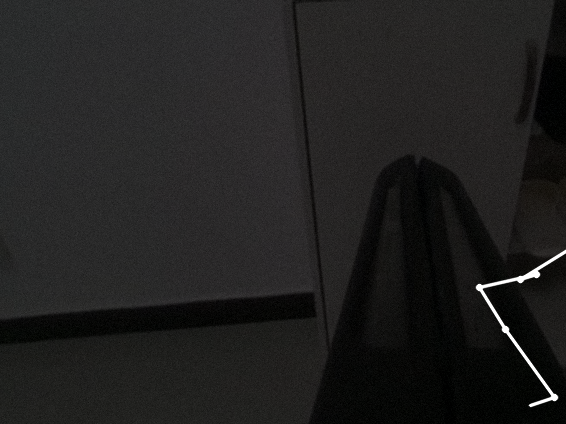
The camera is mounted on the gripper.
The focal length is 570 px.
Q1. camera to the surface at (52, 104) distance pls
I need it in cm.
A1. 80.6 centimetres

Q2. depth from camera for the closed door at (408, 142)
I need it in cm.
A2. 52.6 centimetres

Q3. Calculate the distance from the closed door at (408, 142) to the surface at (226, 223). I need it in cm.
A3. 46.5 centimetres

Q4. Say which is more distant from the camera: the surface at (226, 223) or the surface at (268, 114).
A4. the surface at (226, 223)

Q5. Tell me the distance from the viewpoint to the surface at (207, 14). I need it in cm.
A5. 72.0 centimetres

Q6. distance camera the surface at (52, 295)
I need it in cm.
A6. 104.3 centimetres

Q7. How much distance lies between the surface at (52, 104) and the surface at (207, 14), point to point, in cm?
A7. 25.0 centimetres

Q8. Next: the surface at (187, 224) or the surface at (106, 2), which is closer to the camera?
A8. the surface at (106, 2)

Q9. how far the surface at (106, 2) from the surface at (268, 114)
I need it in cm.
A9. 24.1 centimetres

